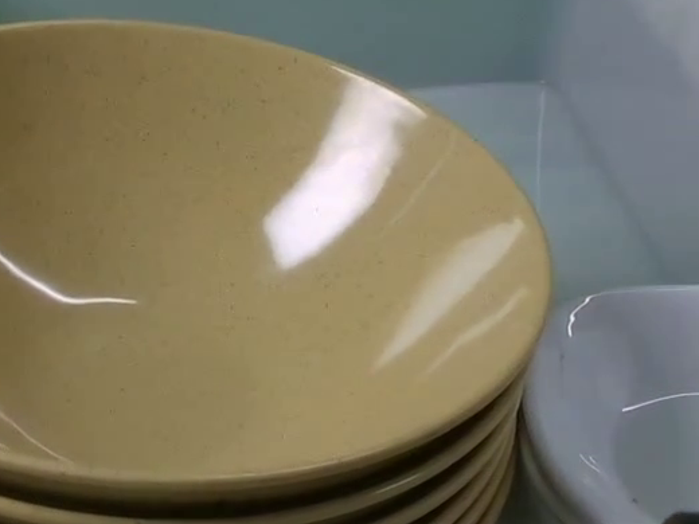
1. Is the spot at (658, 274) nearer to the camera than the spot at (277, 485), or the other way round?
The spot at (277, 485).
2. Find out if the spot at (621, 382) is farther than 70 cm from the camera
No.
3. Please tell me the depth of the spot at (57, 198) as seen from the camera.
Around 41 cm.
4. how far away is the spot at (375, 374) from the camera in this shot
Around 37 cm.
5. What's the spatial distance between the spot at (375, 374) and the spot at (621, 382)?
Around 8 cm.
